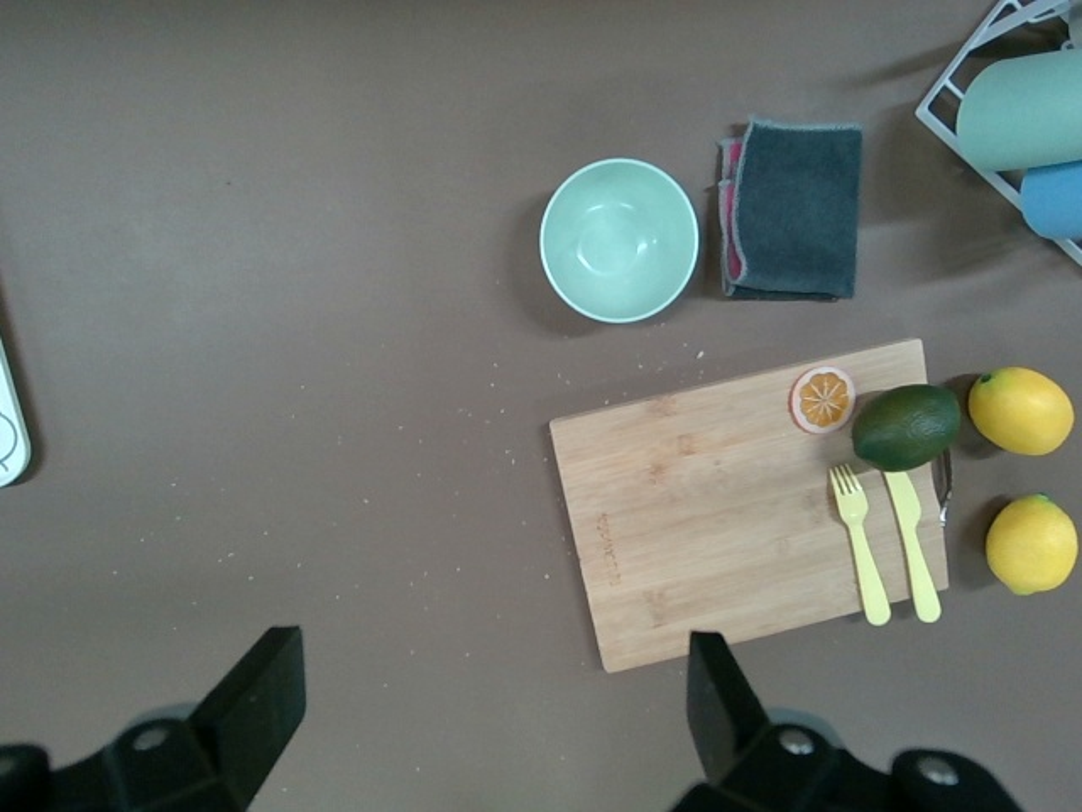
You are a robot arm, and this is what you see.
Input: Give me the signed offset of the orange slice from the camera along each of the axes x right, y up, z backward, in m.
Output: (0.238, 0.013, -0.557)
